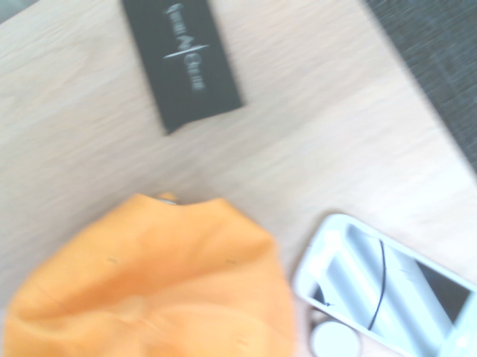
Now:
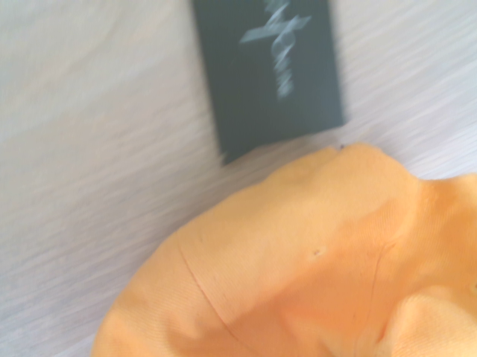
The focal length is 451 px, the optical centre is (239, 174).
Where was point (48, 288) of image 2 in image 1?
[54, 224]
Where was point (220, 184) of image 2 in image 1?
[166, 149]
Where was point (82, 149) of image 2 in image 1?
[74, 129]
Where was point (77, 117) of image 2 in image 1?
[71, 108]
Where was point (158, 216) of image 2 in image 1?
[125, 172]
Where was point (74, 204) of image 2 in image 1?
[70, 166]
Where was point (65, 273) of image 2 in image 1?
[65, 213]
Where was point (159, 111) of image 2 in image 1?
[122, 101]
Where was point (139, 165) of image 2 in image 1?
[111, 138]
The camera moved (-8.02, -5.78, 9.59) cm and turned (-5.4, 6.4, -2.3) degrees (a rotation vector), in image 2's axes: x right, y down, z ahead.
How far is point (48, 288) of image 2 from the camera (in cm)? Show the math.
Same point in image 1: (54, 224)
Lens distortion: small
With the camera's turn undone = (54, 224) rotated by (5.4, -6.4, 2.3) degrees = (-8, 174)
Disparity in y = 174 - 288 = -114 px
Pixels from centre = 174 - 174 = 0 px
Depth = (focal length · move down - pixels from centre · move ahead) / disparity = (451 · (-5.78) - 0 · 9.59) / (-114) = (-2606.78 - 0) / (-114) = -2606.78 / (-114) = 22.9 cm
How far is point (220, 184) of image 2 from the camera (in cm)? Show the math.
Same point in image 1: (166, 149)
Lens distortion: small
With the camera's turn undone = (166, 149) rotated by (5.4, -6.4, 2.3) degrees = (114, 101)
Disparity in x = 114 - 220 = -106 px
Pixels from centre = 114 - 239 = -125 px
Depth = (focal length · move right - pixels from centre · move ahead) / disparity = (451 · (-8.02) - (-125) · 9.59) / (-106) = (-3617.02 - (-1198.75)) / (-106) = -2418.27 / (-106) = 22.8 cm
